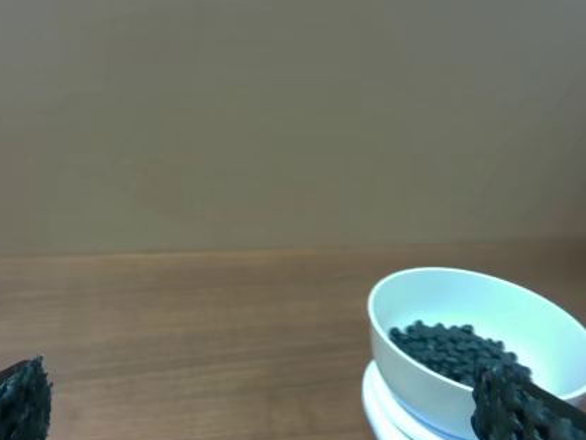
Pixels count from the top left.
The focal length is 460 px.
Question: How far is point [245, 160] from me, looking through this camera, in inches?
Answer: roughly 24.1 inches

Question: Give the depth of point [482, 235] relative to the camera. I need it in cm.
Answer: roughly 74.1 centimeters

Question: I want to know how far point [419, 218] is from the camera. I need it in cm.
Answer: roughly 70.4 centimeters

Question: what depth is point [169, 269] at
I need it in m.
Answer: roughly 0.595 meters

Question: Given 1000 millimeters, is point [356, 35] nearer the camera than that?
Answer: yes

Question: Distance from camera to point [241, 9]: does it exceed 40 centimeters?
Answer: yes

